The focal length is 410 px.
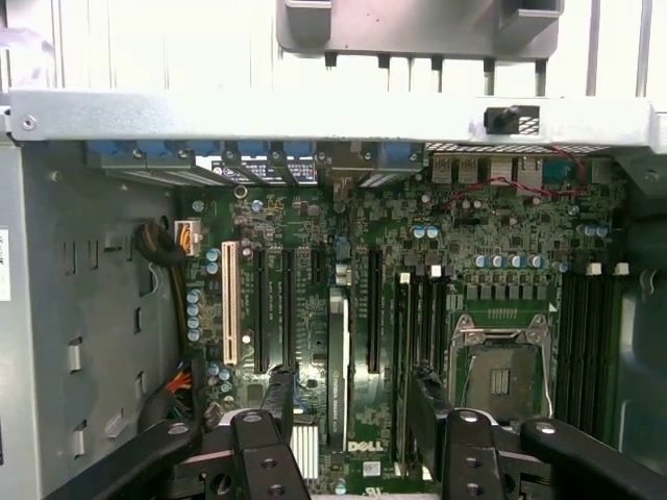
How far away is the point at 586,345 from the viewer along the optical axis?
30.0 cm

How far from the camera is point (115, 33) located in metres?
0.297

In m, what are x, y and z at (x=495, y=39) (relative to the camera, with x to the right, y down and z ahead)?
(0.120, -0.159, 0.300)

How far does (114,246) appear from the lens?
0.686 ft

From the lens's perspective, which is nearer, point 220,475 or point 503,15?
point 220,475

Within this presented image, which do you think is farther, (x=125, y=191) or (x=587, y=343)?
(x=587, y=343)

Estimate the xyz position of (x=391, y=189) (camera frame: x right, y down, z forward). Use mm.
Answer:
(42, -47, 293)

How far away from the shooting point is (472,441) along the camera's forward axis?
92 mm

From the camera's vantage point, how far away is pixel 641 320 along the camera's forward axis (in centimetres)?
29.2

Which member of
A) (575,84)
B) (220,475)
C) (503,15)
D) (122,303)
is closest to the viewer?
(220,475)

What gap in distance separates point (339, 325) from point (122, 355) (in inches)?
4.65

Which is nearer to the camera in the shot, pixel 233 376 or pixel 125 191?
pixel 125 191

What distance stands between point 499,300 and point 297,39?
242 millimetres

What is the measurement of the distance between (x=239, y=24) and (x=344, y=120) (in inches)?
8.38

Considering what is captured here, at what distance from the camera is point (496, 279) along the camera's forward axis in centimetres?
29.8

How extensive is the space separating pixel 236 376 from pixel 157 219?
0.125 m

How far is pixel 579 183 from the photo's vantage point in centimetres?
29.5

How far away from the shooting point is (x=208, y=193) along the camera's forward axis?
28.9 centimetres

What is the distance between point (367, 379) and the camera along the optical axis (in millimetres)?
302

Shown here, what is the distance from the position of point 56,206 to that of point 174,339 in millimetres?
151

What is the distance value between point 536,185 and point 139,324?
261 mm

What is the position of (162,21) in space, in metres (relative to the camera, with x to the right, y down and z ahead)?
(-0.125, -0.171, 0.297)

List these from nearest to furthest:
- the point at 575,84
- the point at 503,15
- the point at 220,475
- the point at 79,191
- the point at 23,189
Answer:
the point at 220,475, the point at 23,189, the point at 79,191, the point at 503,15, the point at 575,84
